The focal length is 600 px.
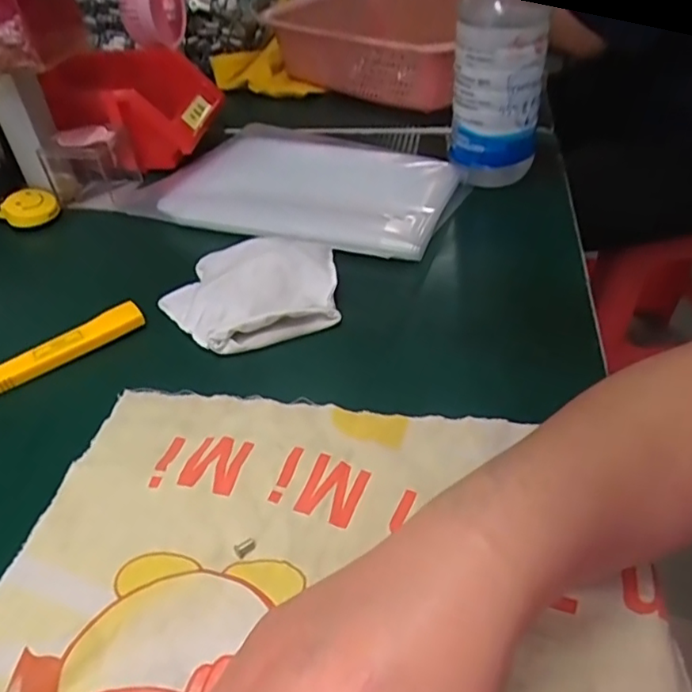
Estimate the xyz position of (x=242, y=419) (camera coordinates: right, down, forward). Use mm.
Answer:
(-57, 40, 331)

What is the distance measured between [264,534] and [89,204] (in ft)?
1.219

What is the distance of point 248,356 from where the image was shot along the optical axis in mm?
376

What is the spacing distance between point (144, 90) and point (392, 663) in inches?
24.73

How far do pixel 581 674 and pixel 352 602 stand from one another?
4.19 inches

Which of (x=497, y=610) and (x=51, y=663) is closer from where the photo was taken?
(x=497, y=610)

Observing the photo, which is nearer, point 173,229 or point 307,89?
point 173,229

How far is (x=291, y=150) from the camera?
20.34 inches

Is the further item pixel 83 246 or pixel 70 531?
pixel 83 246

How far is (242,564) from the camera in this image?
0.269 meters

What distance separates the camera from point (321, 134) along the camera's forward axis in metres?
0.587

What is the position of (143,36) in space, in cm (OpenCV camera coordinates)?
(-21.0, -32.2, 62.4)

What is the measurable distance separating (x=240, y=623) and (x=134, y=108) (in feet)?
1.486

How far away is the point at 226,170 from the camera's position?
514 mm

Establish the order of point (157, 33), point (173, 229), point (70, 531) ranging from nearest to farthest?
point (70, 531), point (173, 229), point (157, 33)

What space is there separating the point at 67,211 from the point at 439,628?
491 millimetres

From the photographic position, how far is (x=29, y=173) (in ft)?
1.720

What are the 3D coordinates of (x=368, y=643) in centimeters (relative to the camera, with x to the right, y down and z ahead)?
(0.6, 8.5, 17.1)

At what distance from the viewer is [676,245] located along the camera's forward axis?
96.3 cm

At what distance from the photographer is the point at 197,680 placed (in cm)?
23.3

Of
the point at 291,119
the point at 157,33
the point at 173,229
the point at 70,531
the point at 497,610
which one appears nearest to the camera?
the point at 497,610

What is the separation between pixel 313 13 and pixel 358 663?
0.929m

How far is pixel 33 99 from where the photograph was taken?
48.7 centimetres
